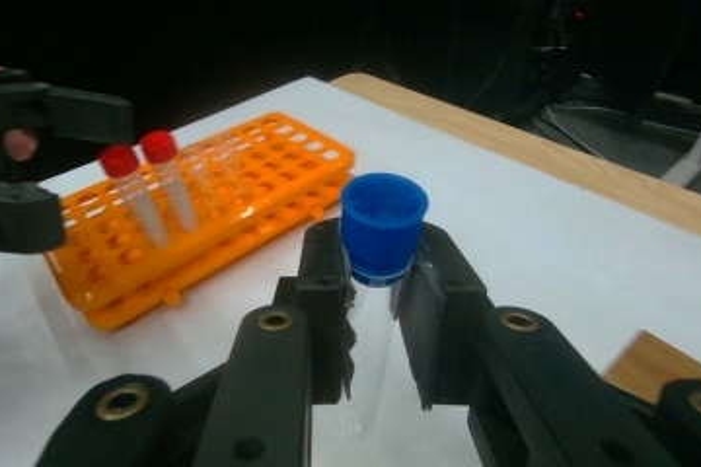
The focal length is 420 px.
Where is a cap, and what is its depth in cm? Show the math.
Pixel: (384, 199)
Edge pixels: (384, 174), (384, 285)
Size in the image = 285 - 174 = 111 px
Real size ≈ 2.0 cm
Depth = focal length × real size / size in the image = 420 × 2.0 / 111 = 7.6 cm
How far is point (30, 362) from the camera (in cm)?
28.2
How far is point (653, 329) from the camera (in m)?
0.275
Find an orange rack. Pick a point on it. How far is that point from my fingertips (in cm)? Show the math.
Where the fingertips would meet: pixel (363, 265), depth ≈ 11.2 cm
Orange rack: pixel (119, 277), depth ≈ 27.0 cm
Forward = object depth - fingertip depth = 27.0 - 11.2 = 15.8 cm
Right of the fingertips ≈ -14.4 cm
Down from the fingertips ≈ 1.9 cm
Distance = √(forward² + right² + down²) = √(15.8² + (-14.4)² + 1.9²) = 21.5 cm
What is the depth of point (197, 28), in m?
1.054
